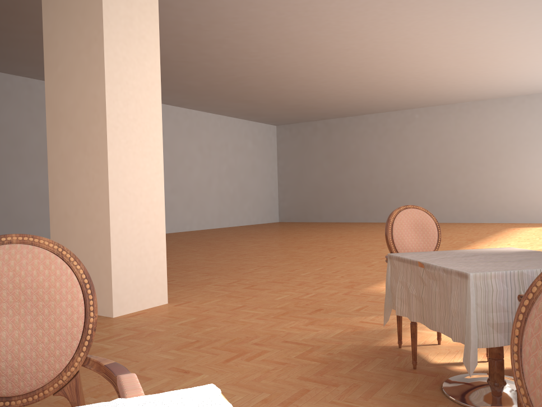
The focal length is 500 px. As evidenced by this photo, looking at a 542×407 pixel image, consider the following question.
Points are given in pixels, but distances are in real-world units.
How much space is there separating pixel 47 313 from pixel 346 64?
431 inches

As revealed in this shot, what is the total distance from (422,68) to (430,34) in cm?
262

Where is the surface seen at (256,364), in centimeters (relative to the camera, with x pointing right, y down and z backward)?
(-8, 97, -299)

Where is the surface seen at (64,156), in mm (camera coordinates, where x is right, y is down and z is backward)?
(-1926, -437, -4627)

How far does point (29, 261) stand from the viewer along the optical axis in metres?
1.20

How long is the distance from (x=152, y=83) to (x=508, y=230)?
36.2 ft

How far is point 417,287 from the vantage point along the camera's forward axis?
7.99ft

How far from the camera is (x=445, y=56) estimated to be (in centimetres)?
1095

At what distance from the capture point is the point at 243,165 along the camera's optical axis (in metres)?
18.7

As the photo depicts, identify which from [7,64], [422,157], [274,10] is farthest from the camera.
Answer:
[422,157]

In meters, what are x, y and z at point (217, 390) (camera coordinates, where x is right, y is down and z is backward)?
(-0.09, 0.32, -0.84)

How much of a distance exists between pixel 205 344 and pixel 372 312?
1559 mm

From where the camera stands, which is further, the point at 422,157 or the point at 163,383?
the point at 422,157

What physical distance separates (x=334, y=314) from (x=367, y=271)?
250 centimetres

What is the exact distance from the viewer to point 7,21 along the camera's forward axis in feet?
26.5

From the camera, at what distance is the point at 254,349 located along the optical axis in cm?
329

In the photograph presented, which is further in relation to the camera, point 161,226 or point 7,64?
point 7,64

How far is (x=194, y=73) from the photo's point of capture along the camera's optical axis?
11.7m

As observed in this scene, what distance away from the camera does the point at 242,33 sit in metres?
9.03

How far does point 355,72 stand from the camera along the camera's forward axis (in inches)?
476

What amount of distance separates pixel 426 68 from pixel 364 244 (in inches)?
186

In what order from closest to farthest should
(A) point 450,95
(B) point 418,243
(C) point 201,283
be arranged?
1. (B) point 418,243
2. (C) point 201,283
3. (A) point 450,95

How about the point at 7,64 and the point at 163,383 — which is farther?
the point at 7,64
